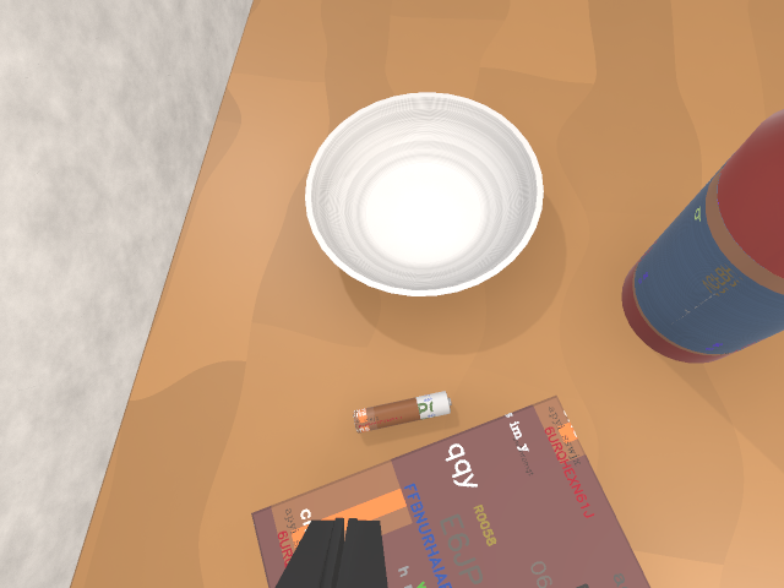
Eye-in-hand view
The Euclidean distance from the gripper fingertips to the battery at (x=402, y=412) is 128 mm.
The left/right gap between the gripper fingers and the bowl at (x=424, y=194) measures 25 mm right.
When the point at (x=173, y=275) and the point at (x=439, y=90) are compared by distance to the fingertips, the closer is the point at (x=173, y=275).
